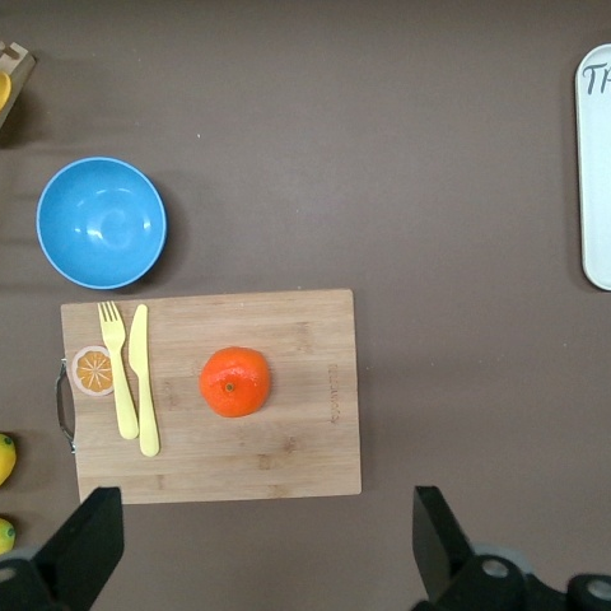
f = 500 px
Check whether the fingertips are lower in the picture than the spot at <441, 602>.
No.

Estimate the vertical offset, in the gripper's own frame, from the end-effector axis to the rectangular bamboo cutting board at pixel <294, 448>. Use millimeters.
Move the gripper 131 millimeters down.

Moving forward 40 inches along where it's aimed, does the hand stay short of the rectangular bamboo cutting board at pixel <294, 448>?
no

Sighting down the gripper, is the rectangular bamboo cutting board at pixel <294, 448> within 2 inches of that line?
no

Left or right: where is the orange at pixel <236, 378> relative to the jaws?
It's left for the orange at pixel <236, 378>.

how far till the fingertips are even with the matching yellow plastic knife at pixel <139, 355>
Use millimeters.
390 millimeters in the pointing direction.

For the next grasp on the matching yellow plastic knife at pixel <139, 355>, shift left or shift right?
Hmm, left.

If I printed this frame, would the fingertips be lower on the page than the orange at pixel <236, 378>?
Yes.

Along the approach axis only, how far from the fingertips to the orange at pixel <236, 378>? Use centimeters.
Roughly 33.4 centimeters ahead of the tips.

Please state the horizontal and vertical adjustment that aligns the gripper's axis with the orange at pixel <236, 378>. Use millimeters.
It's 56 millimeters left and 36 millimeters down.

